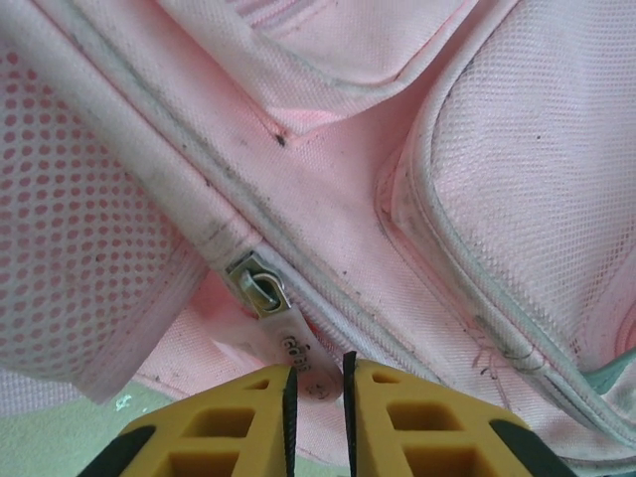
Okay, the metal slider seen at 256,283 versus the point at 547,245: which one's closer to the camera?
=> The metal slider seen at 256,283
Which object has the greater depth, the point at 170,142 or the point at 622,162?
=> The point at 622,162
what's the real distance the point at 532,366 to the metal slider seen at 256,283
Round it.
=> 9 cm
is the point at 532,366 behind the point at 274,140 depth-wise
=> Yes
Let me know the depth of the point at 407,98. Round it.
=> 11 cm
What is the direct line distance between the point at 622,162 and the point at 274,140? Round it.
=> 13 cm
